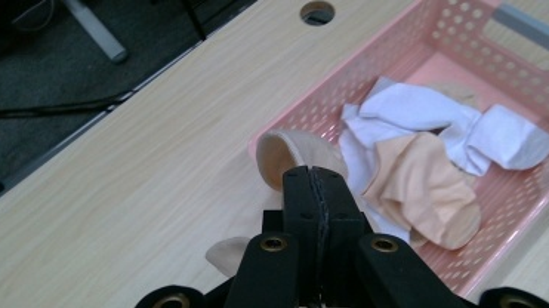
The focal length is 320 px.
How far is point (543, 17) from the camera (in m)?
0.42
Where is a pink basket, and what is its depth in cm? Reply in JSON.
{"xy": [431, 48], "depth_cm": 41.0}
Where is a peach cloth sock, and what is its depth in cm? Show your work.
Location: (419, 191)
Opposite edges: (405, 227), (445, 153)
Size in pixels = sqrt((445 - 405)**2 + (227 - 153)**2) = 84 px
Real size ~ 8.2 cm
Distance = focal length * real size / size in pixels = 320 * 8.2 / 84 = 31.2 cm
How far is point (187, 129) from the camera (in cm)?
40.3
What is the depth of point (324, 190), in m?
0.10
